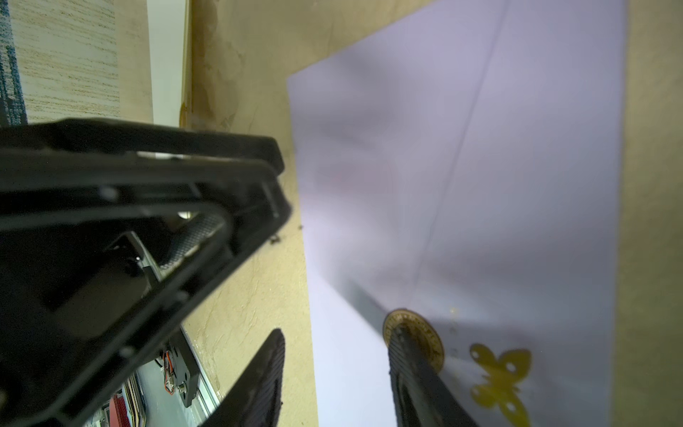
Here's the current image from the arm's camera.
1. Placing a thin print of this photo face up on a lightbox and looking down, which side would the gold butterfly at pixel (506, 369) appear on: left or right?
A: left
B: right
B
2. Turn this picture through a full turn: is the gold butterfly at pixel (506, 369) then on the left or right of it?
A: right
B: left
A
